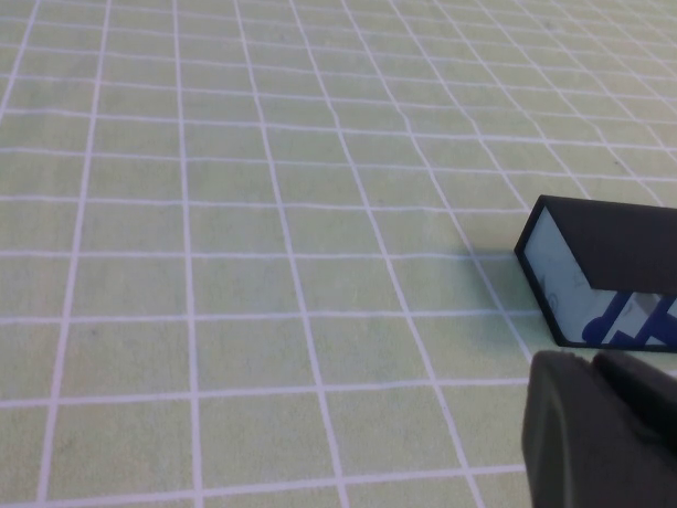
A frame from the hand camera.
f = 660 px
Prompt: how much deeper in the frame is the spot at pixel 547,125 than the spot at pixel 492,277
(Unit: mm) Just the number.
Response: 142

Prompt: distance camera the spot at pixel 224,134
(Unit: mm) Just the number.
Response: 387

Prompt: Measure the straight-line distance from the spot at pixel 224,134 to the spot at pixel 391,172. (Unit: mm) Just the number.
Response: 99

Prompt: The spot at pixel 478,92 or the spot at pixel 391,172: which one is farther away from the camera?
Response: spot at pixel 478,92

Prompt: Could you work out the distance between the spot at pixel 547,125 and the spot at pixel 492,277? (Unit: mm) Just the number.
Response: 188

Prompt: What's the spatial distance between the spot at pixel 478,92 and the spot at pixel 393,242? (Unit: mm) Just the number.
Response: 206

